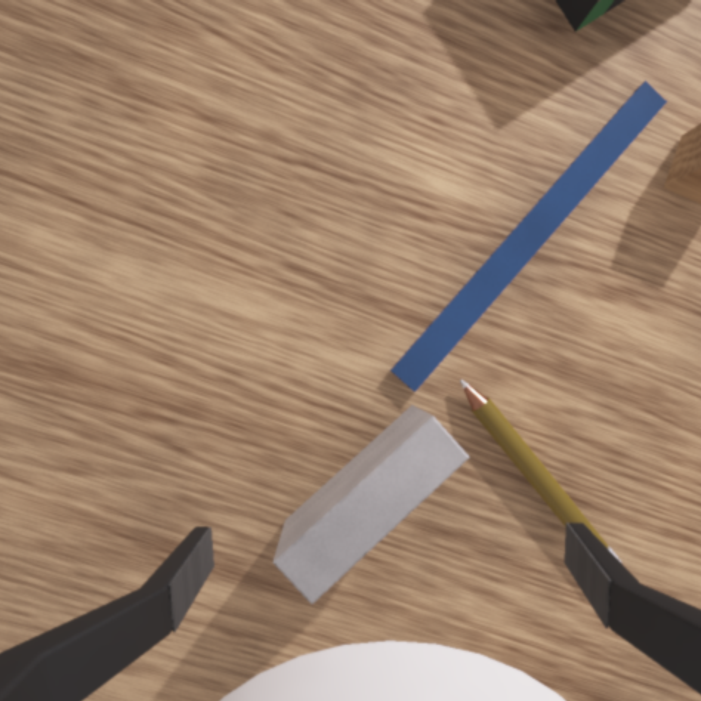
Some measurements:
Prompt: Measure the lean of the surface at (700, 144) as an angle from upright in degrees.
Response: 0°

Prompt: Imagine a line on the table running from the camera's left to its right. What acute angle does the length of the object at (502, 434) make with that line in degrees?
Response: 51°

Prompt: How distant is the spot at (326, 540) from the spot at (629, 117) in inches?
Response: 9 in

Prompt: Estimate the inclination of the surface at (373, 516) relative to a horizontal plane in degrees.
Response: 0°

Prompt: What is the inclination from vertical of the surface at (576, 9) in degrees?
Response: 0°

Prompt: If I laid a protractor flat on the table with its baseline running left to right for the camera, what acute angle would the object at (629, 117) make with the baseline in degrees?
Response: 48°

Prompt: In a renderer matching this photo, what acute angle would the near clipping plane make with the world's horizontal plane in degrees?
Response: 3°

